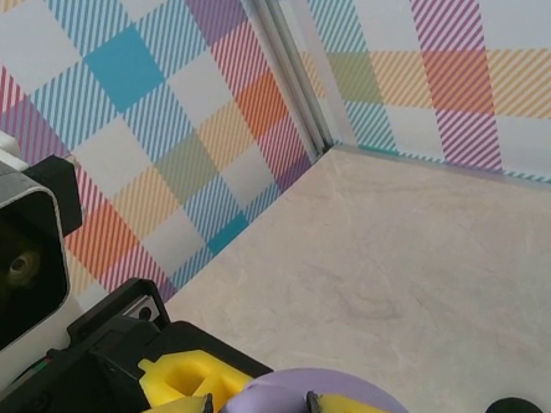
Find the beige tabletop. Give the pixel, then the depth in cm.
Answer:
[506,273], 53.7 cm

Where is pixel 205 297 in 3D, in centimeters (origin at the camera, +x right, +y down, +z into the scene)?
(-10.3, 13.2, 70.3)

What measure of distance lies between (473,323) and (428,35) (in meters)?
0.354

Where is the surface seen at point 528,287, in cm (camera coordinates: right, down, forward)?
(26.3, 8.5, 51.4)

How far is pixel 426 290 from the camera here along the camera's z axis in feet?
1.841

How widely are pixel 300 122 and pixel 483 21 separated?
387 millimetres

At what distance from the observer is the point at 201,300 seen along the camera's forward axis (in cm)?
70.0

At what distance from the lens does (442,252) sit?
0.596m

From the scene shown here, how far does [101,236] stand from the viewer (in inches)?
27.68

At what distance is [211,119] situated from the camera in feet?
2.566

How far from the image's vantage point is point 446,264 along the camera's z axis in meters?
0.580

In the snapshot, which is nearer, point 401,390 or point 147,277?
point 401,390

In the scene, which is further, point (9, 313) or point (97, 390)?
point (97, 390)

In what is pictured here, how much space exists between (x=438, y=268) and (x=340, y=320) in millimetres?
131

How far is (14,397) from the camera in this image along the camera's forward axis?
0.126m

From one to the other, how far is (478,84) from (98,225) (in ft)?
1.781

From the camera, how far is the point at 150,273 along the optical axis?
77.3 centimetres

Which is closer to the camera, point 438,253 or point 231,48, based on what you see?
point 438,253
